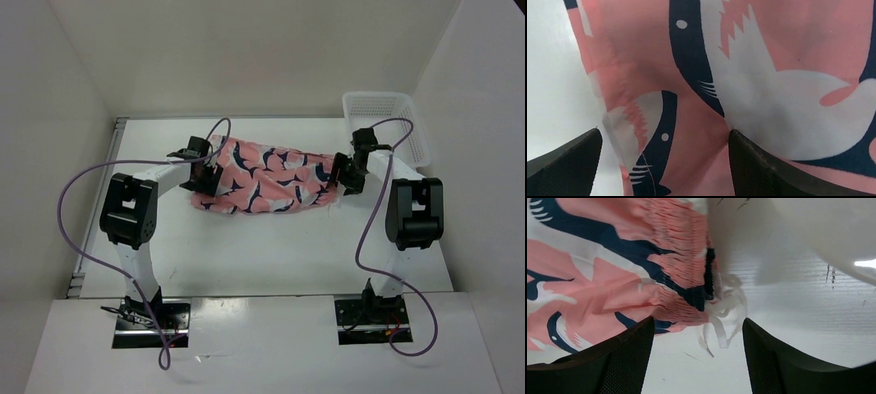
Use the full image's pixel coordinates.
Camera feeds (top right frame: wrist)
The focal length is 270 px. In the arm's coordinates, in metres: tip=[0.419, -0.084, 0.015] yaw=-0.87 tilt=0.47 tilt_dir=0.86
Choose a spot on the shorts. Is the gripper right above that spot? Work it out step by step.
Shorts: pixel (660, 163)
Spot straight below the gripper: (662, 134)
Error right in the image ≈ 0.000 m
Error up in the image ≈ -0.009 m
Image right, in the arm's axes = (cos(yaw), sin(yaw)) = (cos(-0.87), sin(-0.87)) = (0.645, -0.764)
Image up, in the arm's axes = (-sin(yaw), cos(yaw)) = (0.764, 0.645)
Move = error right × image right + error up × image up = 0.000 × (0.645, -0.764) + (-0.009) × (0.764, 0.645) = (-0.007, -0.006) m
Target = tip + move = (0.419, -0.084) + (-0.007, -0.006) = (0.412, -0.090) m
Distance to move = √((-0.007)² + (-0.006)²) = 0.009 m
Lined up (within 0.02 m)? 0.009 < 0.02, so yes
